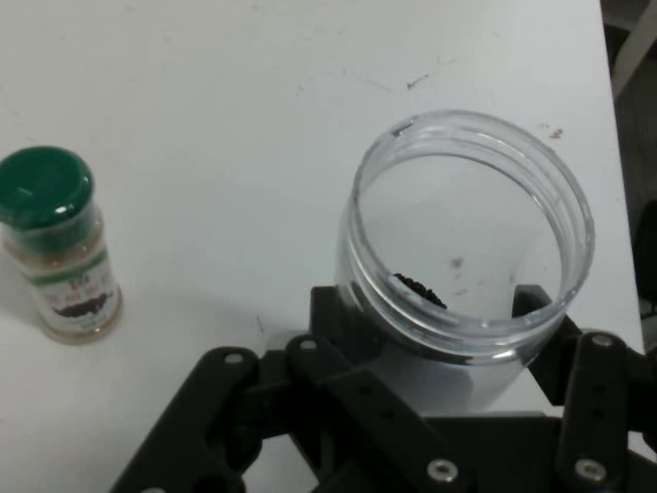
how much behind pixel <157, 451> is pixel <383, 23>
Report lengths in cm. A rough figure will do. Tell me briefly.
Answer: Approximately 35 cm.
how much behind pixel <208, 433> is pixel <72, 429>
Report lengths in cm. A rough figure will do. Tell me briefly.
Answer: Approximately 17 cm.
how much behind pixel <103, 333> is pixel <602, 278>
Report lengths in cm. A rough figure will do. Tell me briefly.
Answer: Approximately 6 cm.
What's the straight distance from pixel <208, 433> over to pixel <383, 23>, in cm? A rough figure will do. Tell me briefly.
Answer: About 40 cm apart.
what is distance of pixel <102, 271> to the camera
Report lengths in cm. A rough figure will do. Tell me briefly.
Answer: It's roughly 27 cm from the lens.
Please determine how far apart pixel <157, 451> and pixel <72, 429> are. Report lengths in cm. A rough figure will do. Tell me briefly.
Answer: Close to 20 cm.
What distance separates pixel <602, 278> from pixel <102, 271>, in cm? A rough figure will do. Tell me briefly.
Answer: Straight line: 27 cm.
